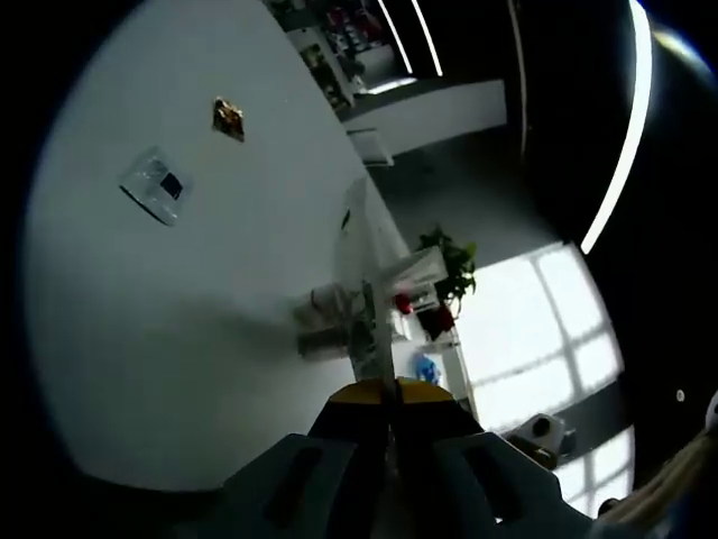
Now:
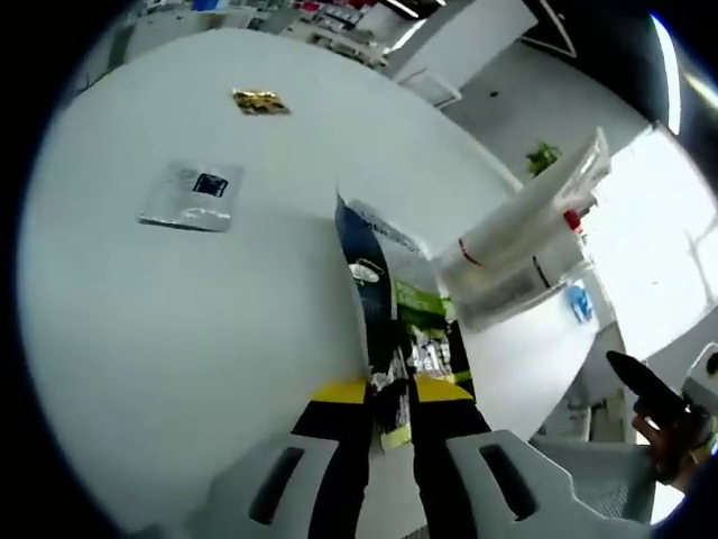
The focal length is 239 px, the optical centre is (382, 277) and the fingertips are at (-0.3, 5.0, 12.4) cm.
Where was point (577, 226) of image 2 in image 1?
[405, 307]
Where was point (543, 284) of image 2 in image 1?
[351, 341]
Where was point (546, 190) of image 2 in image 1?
[389, 273]
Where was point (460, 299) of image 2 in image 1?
[300, 331]
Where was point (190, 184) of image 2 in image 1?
[159, 177]
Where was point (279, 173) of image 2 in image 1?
[216, 195]
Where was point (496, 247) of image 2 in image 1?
[335, 304]
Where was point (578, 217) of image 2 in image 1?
[408, 301]
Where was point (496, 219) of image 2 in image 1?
[342, 283]
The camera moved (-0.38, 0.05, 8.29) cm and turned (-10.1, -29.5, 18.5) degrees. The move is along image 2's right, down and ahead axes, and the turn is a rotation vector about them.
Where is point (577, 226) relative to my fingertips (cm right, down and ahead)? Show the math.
In image 1: (405, 307)
Lens distortion: too large to triangulate
Depth ≈ 15.4 cm
Right of the camera ≈ 17.2 cm
Down from the camera ≈ -4.5 cm
Offset = (right, down, depth) - fingertips = (17.2, -4.5, 15.4) - (-0.3, 5.0, 12.4) = (17.5, -9.5, 3.0) cm
Would the fingertips close on that exact spot? no
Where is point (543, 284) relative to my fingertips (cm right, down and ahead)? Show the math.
In image 1: (351, 341)
Lens distortion: too large to triangulate
Depth ≈ 14.3 cm
Right of the camera ≈ 11.6 cm
Down from the camera ≈ 0.5 cm
Offset = (right, down, depth) - fingertips = (11.6, 0.5, 14.3) - (-0.3, 5.0, 12.4) = (11.9, -4.5, 1.9) cm
Would the fingertips close on that exact spot? no
